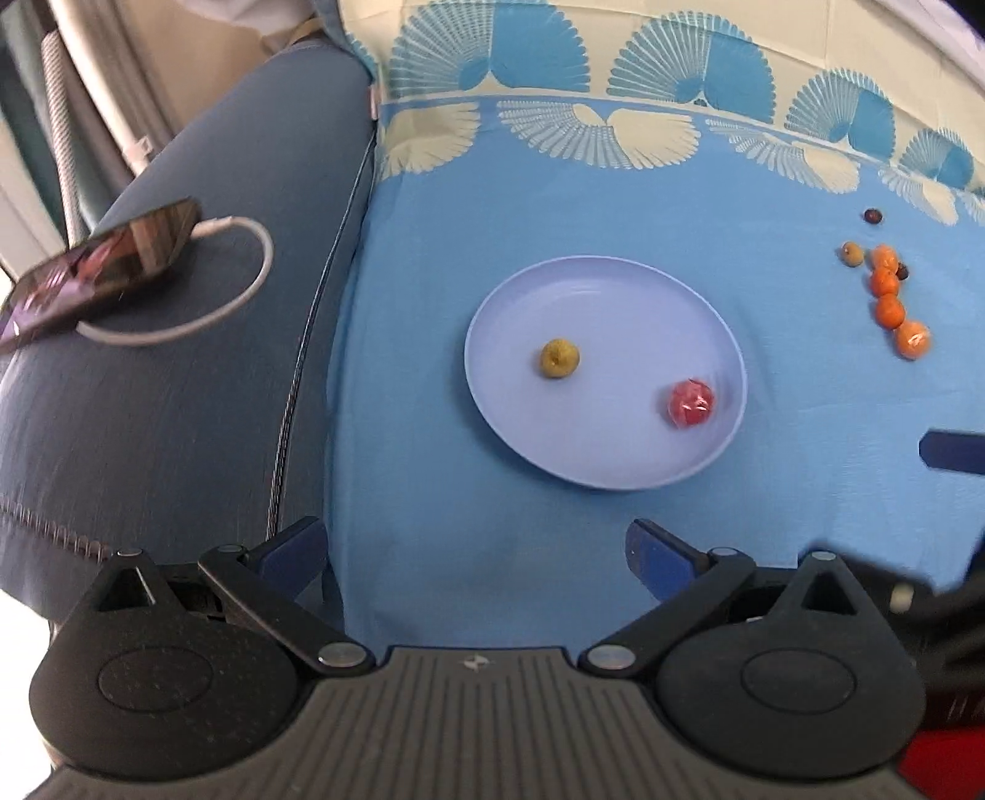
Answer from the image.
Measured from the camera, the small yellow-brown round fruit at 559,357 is 30.6 centimetres away.
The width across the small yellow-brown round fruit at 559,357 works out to 2.8 centimetres.
